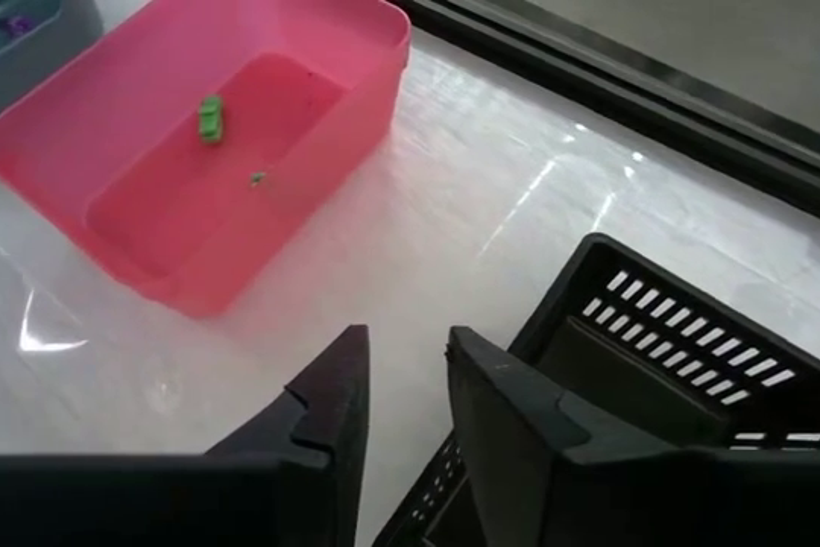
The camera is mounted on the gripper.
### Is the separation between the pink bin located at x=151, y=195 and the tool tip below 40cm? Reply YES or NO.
YES

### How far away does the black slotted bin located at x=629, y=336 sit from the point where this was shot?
about 22.8cm

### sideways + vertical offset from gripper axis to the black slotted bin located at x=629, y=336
right 10.8cm, down 5.3cm

